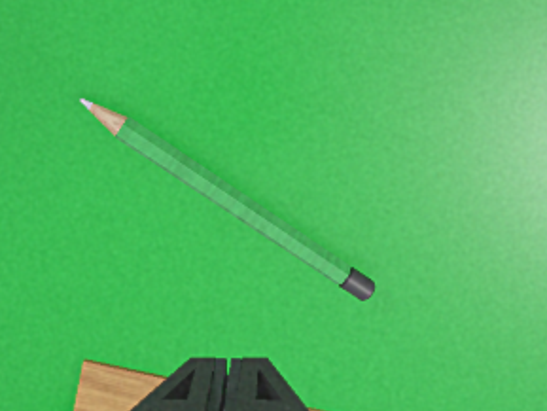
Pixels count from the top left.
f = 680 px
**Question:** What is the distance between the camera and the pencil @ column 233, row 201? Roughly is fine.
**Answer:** 22 centimetres

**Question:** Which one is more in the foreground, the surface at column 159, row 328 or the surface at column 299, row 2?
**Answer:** the surface at column 299, row 2

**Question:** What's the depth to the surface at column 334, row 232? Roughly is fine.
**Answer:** 23 centimetres

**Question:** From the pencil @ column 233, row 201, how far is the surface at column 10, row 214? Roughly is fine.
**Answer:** 8 centimetres

